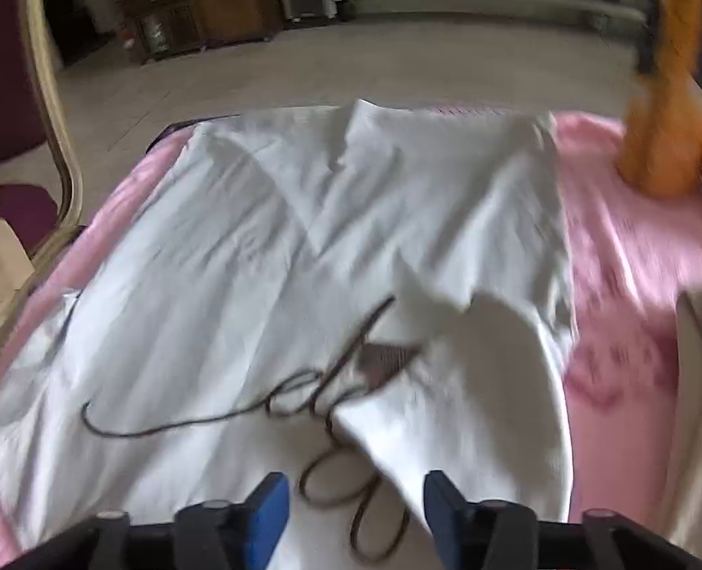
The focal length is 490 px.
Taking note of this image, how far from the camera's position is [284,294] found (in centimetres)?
36.9

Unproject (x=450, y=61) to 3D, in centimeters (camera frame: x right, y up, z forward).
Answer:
(35.4, 83.5, 163.9)

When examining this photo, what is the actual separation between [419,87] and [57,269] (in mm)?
1329

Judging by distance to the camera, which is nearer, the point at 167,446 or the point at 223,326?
the point at 167,446

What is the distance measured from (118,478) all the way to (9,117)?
51.7cm

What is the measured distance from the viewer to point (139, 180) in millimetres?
550

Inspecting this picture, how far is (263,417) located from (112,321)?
17.9 centimetres

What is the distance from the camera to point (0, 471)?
28.3 centimetres

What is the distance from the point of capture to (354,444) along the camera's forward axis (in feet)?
0.906

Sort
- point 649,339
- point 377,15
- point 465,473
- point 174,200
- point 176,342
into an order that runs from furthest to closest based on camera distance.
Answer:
1. point 377,15
2. point 174,200
3. point 176,342
4. point 649,339
5. point 465,473

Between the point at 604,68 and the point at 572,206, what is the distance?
160.0 cm

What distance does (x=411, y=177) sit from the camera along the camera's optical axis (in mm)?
460

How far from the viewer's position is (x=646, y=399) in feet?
0.884

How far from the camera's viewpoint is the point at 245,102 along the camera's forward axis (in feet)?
5.273

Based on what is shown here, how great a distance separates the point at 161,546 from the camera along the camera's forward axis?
0.074 meters

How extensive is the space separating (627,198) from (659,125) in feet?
0.271

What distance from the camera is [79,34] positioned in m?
3.019

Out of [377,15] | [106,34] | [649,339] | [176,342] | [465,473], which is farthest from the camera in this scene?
[106,34]

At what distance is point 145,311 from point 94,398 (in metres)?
0.087

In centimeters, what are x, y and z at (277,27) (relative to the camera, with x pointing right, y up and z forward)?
(-35.1, 126.3, 210.8)

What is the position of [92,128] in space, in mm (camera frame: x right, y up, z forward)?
(-1092, 715, 1811)

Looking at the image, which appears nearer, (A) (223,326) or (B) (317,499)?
(B) (317,499)

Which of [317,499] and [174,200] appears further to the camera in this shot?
[174,200]
